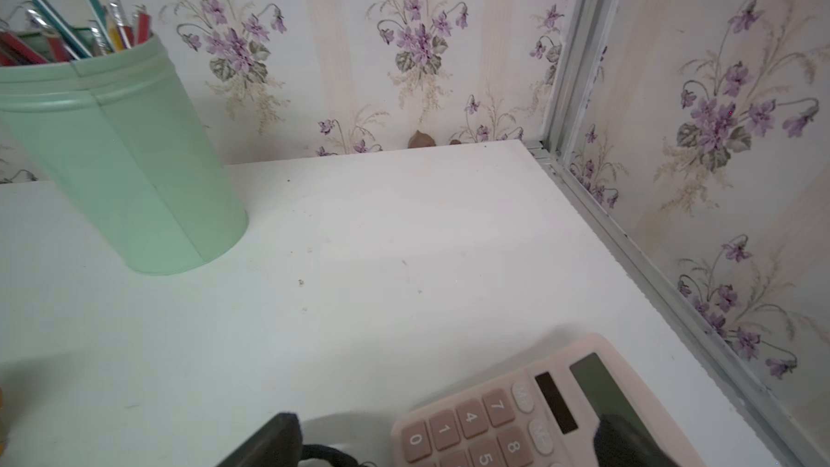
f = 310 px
From the fingertips, how far forward (along the gripper axis) is the pink calculator near [499, 447]?
A. 30 millimetres
B. 48 millimetres
C. 18 millimetres
D. 79 millimetres
Answer: B.
How far apart sideways are the gripper tips and the pink calculator near [499, 447], and in what direction?
A. 32 millimetres to the left
B. 32 millimetres to the right
Answer: B.
in gripper-cam coordinates, is the pink calculator near [499, 447] an up move or a down move?
A. down
B. up
Answer: A.
